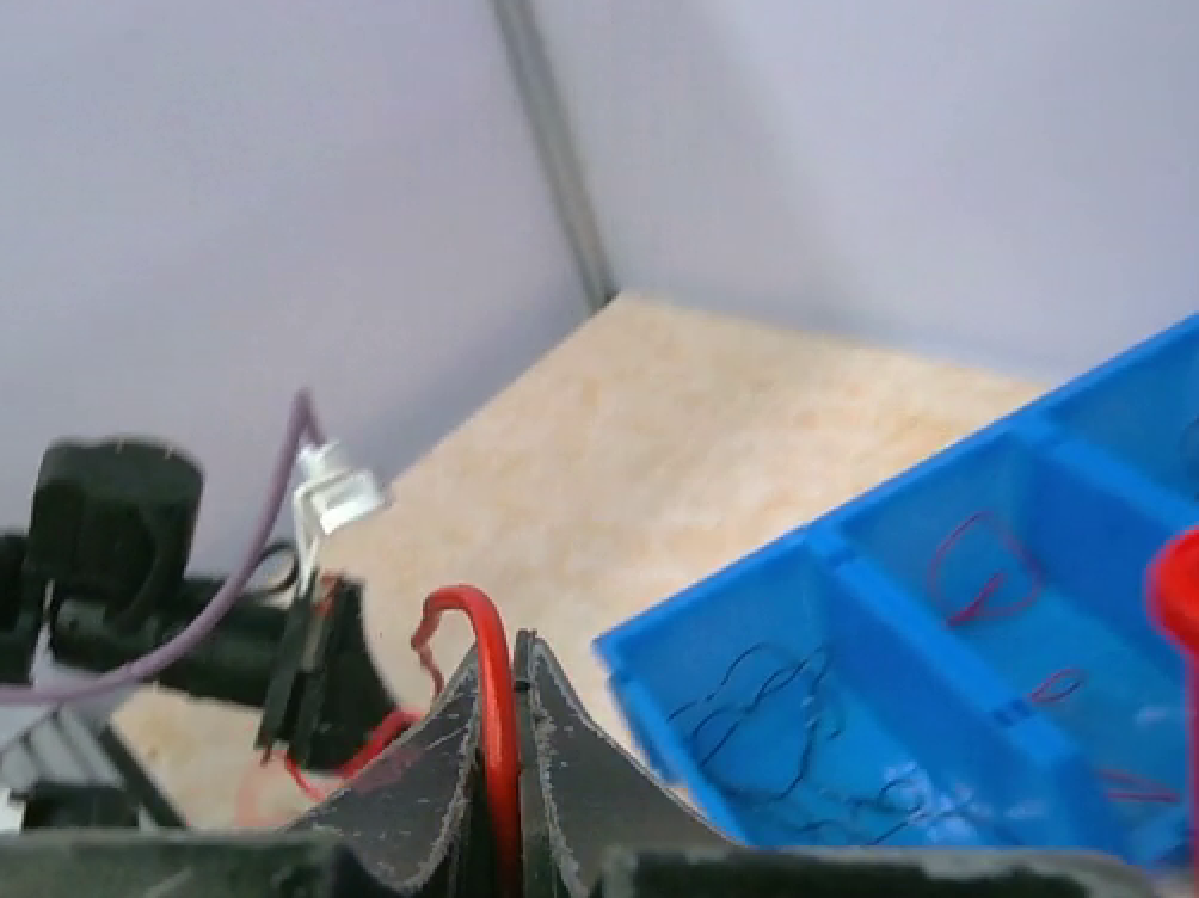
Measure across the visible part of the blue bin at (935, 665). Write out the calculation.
True size ≈ 24.3 cm
Edges: (923, 465), (1136, 860)
Size in the image = √((1136 − 923)² + (860 − 465)²) = 449 px
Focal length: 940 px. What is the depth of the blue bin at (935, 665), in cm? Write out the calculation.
Distance from the camera = focal length × true size ÷ size in the image = 940 × 24.3 ÷ 449 = 50.9 cm
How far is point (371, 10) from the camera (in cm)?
83.4
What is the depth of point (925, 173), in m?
0.74
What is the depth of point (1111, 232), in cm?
66.4
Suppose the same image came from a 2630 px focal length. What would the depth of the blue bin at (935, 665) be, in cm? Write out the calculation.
Distance from the camera = focal length × true size ÷ size in the image = 2630 × 24.3 ÷ 449 = 142.3 cm
